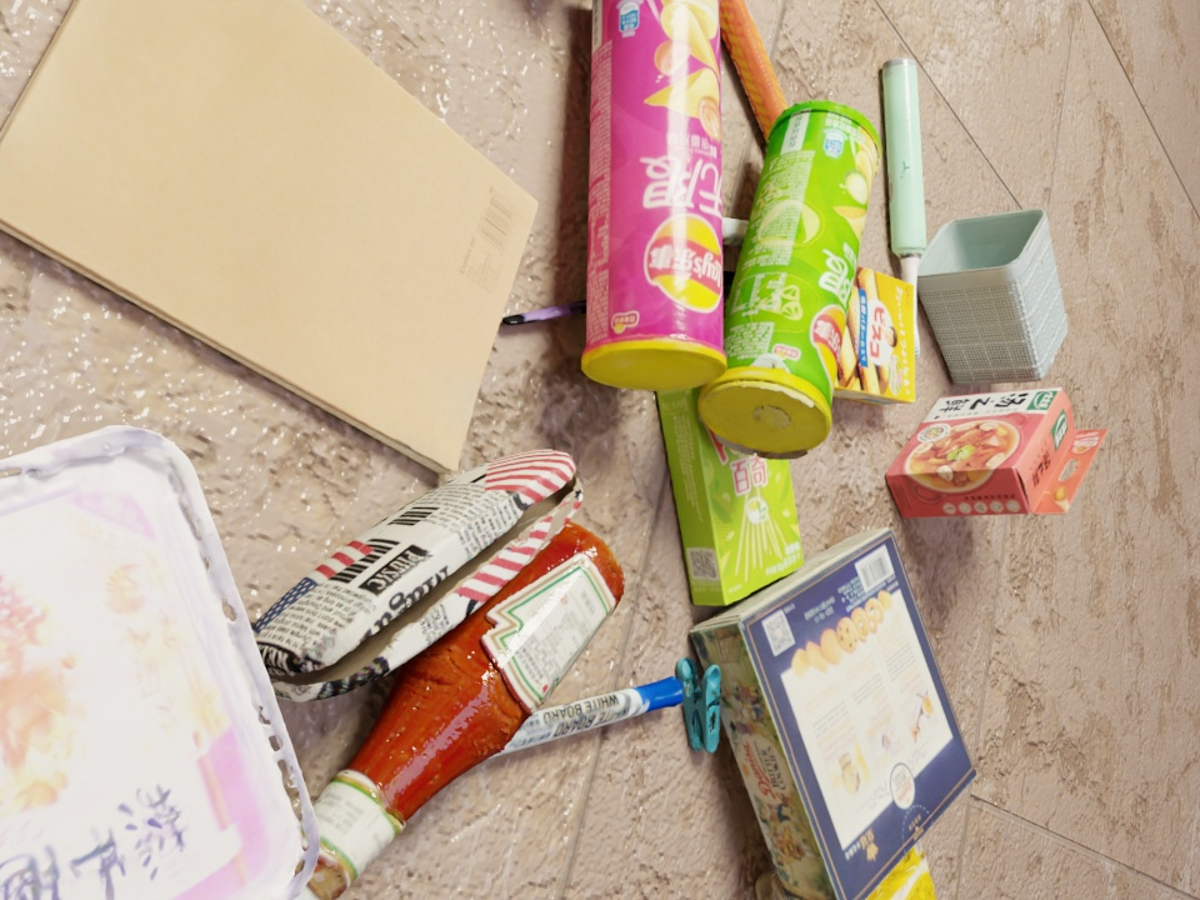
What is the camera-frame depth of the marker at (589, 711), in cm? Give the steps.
Edge pixels: (514, 734), (682, 687)
Real size parallel to the image plane ≈ 8.7 cm
Size in pixels = √((682 − 514)² + (734 − 687)²) = 174 px
Focal length ≈ 1150 px
Distance from the camera = focal length × real size ÷ size in pixels = 1150 × 8.7 ÷ 174 = 57.5 cm
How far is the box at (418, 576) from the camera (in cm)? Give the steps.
Edge pixels: (268, 674), (575, 469)
Real size parallel to the image plane ≈ 15.4 cm
Size in pixels = √((575 − 268)² + (674 − 469)²) = 369 px
Distance from the camera = focal length × real size ÷ size in pixels = 1150 × 15.4 ÷ 369 = 48.0 cm
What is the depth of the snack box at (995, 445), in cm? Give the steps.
Edge pixels: (898, 454), (1100, 447)
Real size parallel to the image plane ≈ 14.8 cm
Size in pixels = √((1100 − 898)² + (454 − 447)²) = 202 px
Distance from the camera = focal length × real size ÷ size in pixels = 1150 × 14.8 ÷ 202 = 84.3 cm
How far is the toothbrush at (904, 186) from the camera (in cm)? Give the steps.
Edge pixels: (898, 57), (912, 286)
Real size parallel to the image plane ≈ 17.2 cm
Size in pixels = √((912 − 898)² + (286 − 57)²) = 229 px
Distance from the camera = focal length × real size ÷ size in pixels = 1150 × 17.2 ÷ 229 = 86.4 cm
